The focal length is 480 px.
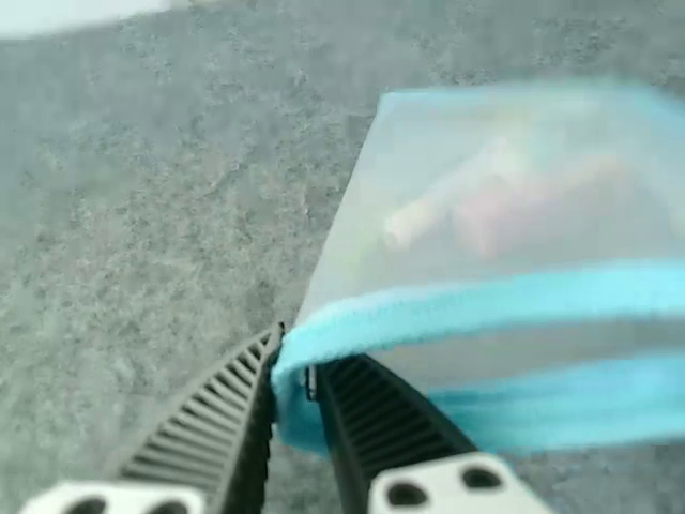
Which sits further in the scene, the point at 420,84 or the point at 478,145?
the point at 420,84

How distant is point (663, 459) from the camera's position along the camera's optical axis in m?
0.17

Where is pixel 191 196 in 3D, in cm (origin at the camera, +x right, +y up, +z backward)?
(-7.7, 3.2, -24.8)

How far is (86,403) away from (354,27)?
0.28 metres

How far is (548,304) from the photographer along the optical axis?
87mm

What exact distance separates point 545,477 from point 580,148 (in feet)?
0.52

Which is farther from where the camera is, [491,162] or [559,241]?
[491,162]

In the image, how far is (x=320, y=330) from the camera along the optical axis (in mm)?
109

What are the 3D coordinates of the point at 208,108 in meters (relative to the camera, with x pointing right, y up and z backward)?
(-0.079, 0.089, -0.288)

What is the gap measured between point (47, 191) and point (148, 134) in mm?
61

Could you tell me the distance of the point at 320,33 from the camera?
33.1cm

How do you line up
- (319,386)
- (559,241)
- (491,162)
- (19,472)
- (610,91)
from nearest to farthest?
(319,386) < (19,472) < (559,241) < (491,162) < (610,91)

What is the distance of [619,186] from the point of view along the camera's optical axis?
0.23m

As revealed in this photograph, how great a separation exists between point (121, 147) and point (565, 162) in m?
0.23

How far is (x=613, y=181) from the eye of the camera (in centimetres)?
22.8

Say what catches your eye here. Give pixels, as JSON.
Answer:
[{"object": "cyan edge band", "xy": [482, 305]}]

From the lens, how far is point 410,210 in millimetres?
221

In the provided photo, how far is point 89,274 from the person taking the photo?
22.3 cm
